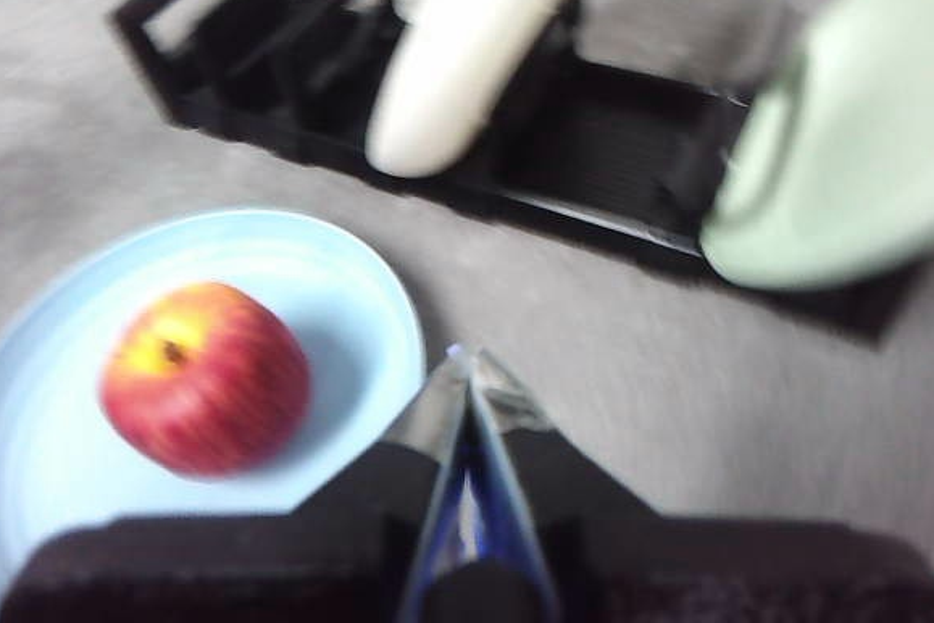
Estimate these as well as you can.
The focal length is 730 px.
Prompt: Could you tell me the width of the apple? In m, please. Return JSON.
Response: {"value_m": 0.072}

